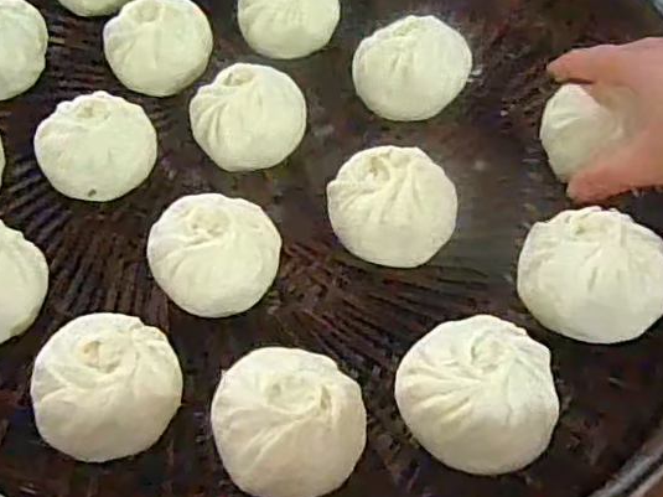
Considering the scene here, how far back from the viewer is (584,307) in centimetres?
36.4

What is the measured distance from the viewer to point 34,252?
360 mm

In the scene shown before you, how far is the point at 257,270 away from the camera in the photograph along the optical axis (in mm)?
368

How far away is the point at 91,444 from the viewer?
308mm

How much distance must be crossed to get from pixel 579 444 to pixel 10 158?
337 millimetres

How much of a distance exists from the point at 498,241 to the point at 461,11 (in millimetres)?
197

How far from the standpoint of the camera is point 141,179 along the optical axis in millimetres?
411

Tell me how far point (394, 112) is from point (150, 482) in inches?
9.96

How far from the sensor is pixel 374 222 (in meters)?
0.38

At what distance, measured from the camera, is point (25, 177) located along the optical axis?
41.3 cm

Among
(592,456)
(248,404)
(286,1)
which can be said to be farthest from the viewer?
(286,1)

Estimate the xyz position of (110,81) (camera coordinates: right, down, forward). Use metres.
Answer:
(-0.150, -0.113, 0.473)

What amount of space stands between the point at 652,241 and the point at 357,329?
14.5 centimetres

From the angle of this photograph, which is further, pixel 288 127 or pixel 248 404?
pixel 288 127

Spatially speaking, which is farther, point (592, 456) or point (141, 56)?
point (141, 56)

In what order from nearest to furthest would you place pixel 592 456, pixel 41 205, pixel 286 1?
pixel 592 456 → pixel 41 205 → pixel 286 1

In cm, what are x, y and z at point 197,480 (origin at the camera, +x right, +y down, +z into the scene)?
(-6.4, 10.7, 34.1)

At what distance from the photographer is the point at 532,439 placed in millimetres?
326

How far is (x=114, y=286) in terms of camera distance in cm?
39.3

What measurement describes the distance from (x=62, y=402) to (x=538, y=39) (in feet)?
1.27

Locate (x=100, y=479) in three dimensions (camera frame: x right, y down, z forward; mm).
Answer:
(-107, 106, 331)

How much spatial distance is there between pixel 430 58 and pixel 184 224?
18.1 cm

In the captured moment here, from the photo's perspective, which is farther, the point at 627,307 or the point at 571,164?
the point at 571,164
